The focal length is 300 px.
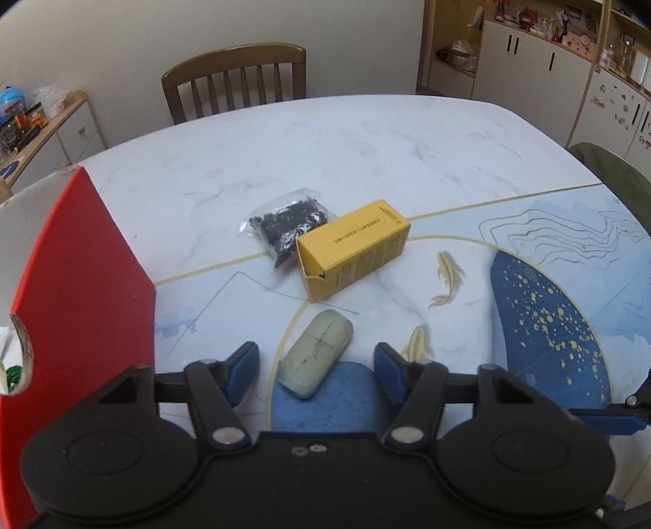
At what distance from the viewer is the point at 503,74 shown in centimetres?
139.0

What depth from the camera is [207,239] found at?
220mm

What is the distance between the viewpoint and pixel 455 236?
0.724ft

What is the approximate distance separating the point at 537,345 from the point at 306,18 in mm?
980

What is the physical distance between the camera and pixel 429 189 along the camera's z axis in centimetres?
25.8

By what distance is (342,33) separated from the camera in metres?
0.738

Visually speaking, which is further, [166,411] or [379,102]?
[379,102]

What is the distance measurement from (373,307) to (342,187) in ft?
0.402

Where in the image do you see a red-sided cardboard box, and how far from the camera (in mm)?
(77, 293), 90 mm

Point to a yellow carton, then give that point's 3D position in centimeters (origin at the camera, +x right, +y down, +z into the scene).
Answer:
(352, 249), at (1.2, -1.4, 17.1)

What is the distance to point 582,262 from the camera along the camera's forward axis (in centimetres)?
20.6

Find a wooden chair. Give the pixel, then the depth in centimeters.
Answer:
[236,60], 64.4 centimeters

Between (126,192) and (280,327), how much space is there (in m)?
0.250

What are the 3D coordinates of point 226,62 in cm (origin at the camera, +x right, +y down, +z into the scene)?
(-28.9, -58.6, 64.1)

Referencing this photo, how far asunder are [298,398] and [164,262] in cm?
14.5

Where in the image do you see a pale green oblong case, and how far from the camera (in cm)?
(315, 358), 15.0 cm

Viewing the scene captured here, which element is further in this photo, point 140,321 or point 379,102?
point 379,102

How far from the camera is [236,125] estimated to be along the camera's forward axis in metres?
0.343

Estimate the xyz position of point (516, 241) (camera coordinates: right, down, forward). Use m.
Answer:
(0.155, -0.028, 0.218)

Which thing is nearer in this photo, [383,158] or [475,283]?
[475,283]

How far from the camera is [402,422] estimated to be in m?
0.064
